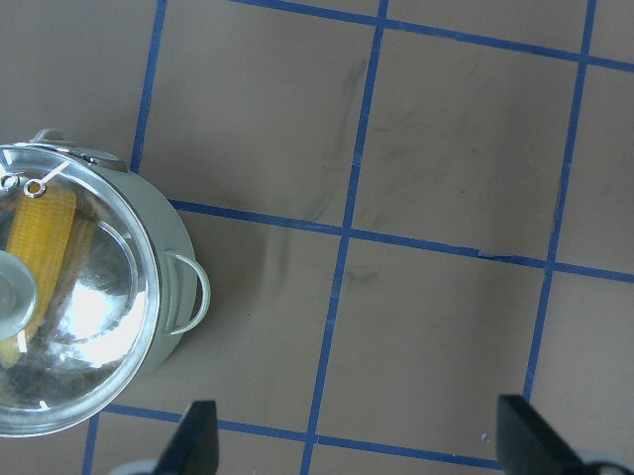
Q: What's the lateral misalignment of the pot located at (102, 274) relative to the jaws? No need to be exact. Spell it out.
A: Nine inches to the left
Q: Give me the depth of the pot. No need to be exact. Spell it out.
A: Eighteen inches
